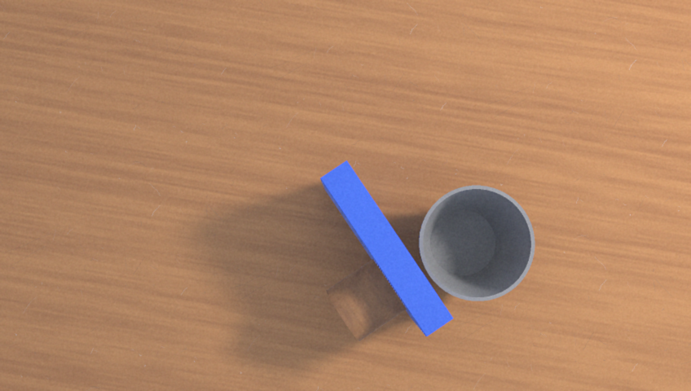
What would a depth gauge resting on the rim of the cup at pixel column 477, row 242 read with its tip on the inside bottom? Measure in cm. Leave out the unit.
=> 5.2
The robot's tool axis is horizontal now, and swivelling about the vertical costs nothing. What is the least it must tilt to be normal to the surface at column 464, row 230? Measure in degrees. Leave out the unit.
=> 90
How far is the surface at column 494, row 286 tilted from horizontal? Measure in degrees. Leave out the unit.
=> 79
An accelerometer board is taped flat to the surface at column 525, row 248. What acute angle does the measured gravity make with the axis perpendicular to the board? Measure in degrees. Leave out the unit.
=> 83
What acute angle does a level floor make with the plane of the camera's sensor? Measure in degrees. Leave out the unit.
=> 4
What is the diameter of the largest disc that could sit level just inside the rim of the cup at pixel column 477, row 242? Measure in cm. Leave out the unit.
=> 7.3
